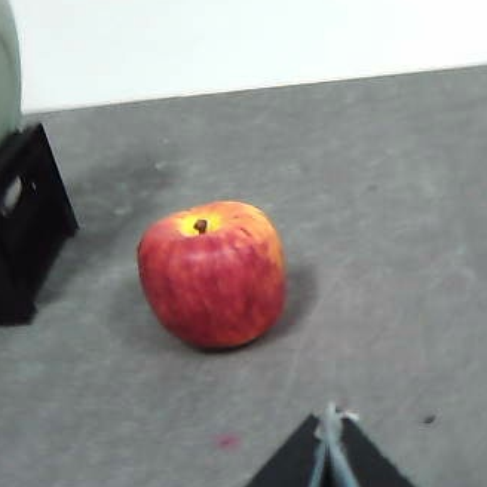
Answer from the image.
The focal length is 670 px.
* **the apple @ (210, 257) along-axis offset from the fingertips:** 0.194 m
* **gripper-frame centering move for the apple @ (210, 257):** left by 0.059 m; down by 0.023 m
